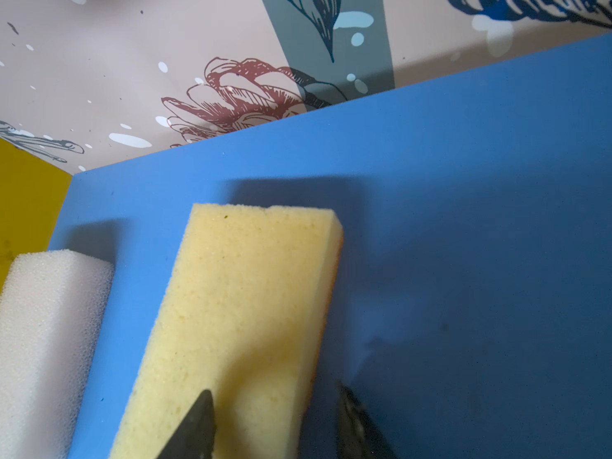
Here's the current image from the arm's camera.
In the camera image, does the sponge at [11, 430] fail to be on the gripper's right? yes
If someone wants the gripper to back off from the sponge, which way, left or right, should they move it in the camera's view? right
